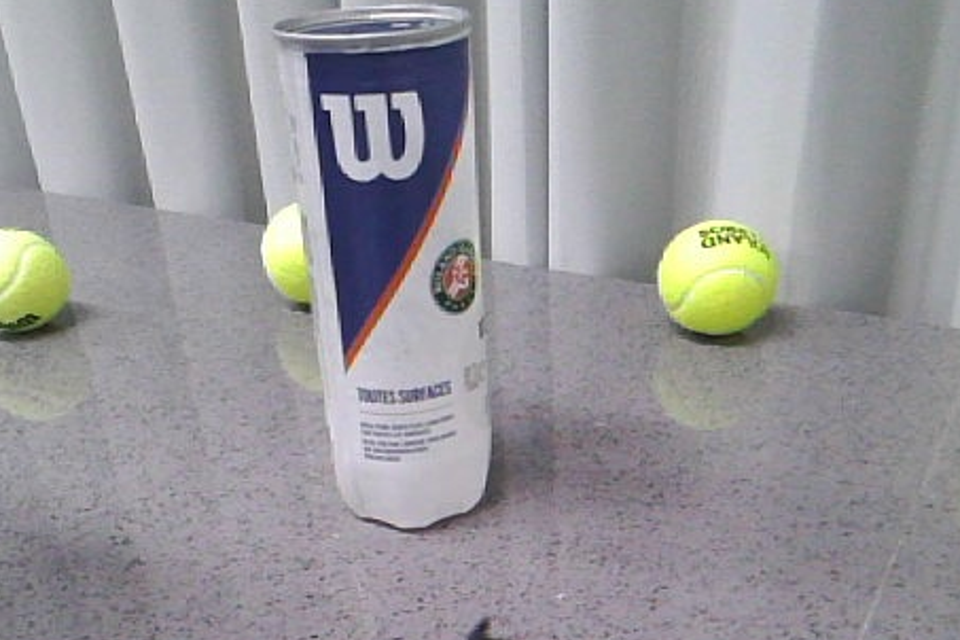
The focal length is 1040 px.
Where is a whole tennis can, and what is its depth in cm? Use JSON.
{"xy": [376, 77], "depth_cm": 36.0}
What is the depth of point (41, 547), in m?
0.47
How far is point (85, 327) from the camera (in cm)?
70.0
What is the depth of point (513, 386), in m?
0.59
